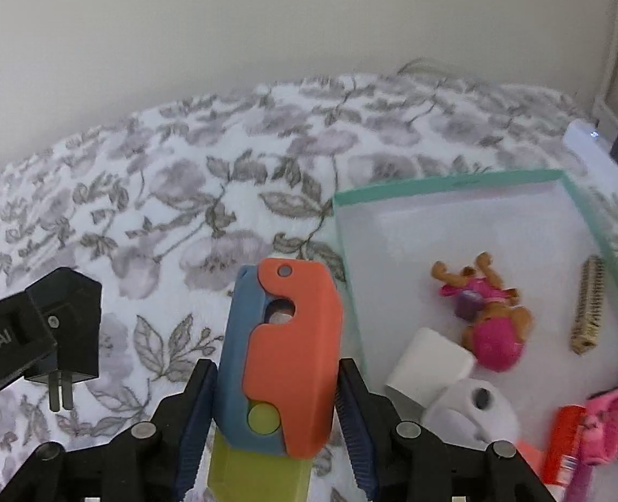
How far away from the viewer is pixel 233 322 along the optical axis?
4.37 inches

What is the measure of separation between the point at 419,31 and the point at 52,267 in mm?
545

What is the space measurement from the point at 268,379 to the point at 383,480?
0.051 m

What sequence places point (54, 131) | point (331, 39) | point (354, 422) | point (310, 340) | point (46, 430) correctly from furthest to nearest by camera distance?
1. point (54, 131)
2. point (331, 39)
3. point (46, 430)
4. point (310, 340)
5. point (354, 422)

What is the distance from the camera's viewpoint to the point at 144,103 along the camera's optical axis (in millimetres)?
466

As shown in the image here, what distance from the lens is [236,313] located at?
0.113 metres

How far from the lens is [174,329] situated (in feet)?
0.765

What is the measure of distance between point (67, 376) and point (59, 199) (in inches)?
14.33

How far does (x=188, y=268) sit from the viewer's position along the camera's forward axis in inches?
10.38

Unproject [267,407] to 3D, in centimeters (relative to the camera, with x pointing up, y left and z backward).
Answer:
(-4.9, 1.2, -9.7)

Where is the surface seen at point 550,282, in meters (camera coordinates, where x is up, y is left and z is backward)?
(-0.020, -0.192, -0.212)

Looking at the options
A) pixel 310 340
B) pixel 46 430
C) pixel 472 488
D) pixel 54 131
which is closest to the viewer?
pixel 472 488

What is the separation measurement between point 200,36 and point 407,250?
0.404 m

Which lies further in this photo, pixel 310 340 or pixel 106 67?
pixel 106 67

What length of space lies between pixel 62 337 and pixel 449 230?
263 mm

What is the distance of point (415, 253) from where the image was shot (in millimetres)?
242

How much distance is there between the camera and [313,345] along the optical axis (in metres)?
0.105

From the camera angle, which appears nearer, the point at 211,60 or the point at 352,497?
the point at 352,497

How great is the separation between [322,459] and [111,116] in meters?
0.593

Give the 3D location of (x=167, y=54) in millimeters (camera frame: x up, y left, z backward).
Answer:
(301, 200, -404)

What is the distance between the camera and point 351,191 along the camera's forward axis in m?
0.246

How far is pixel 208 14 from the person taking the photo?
36.2 cm

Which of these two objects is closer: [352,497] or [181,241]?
[352,497]
